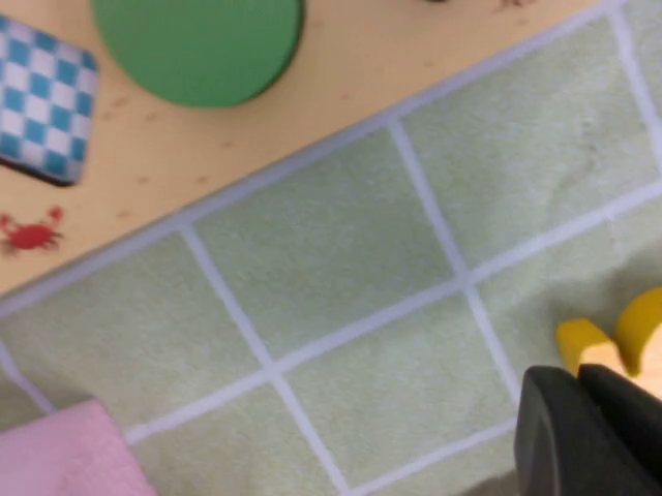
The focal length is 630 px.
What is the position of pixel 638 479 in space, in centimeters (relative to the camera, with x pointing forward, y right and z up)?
(7.6, 3.6, -2.7)

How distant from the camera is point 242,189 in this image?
0.13 m

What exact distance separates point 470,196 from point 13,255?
3.76 inches

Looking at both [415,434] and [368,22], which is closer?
[368,22]

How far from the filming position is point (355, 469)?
15.3 centimetres

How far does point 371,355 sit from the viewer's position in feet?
0.48

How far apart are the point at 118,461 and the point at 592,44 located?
13.4 centimetres

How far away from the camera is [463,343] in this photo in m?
0.15

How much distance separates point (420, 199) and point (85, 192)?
69 mm

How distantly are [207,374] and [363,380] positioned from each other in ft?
0.12

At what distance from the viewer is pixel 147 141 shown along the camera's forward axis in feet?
0.40

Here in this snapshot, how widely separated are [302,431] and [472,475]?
4.4 cm

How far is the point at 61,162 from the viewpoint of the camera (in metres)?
0.13

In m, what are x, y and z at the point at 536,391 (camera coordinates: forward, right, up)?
(0.109, 0.035, -0.024)

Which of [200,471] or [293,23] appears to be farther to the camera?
[200,471]

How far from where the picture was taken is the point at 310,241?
13.6 centimetres

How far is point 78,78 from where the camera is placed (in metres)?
0.12

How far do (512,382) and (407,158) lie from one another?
0.06 m

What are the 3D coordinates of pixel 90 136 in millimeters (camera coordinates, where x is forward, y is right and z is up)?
(122, -47, 23)

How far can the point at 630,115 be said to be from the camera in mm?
134
